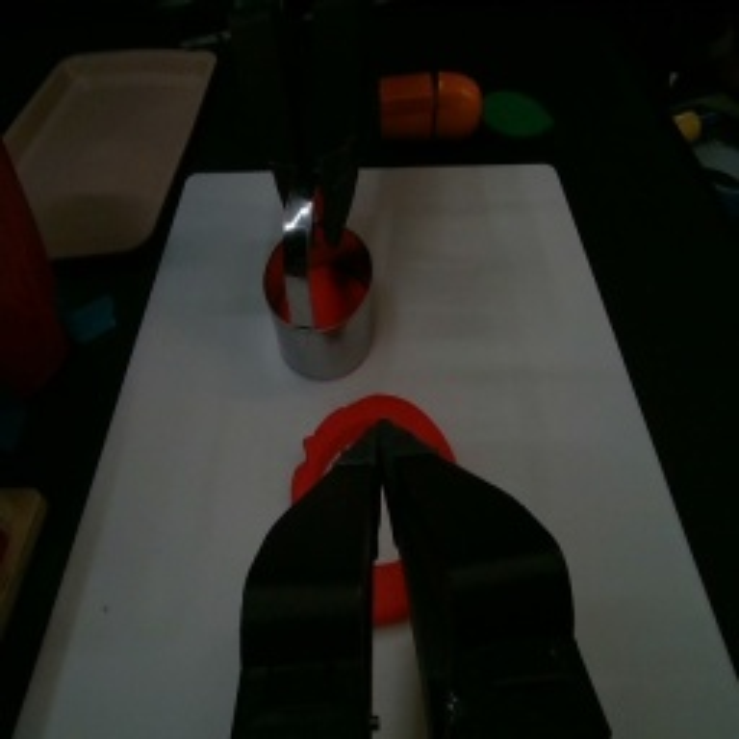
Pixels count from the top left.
d(the spot at pixel x=575, y=370, the metal cutter @ x=324, y=313) - 129mm.
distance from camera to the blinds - Blinds not visible.
viewer distance to the spot at pixel x=148, y=445 - 214mm.
measured depth of the spot at pixel x=165, y=88 - 391mm.
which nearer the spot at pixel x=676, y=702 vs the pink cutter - No pink cutter visible.
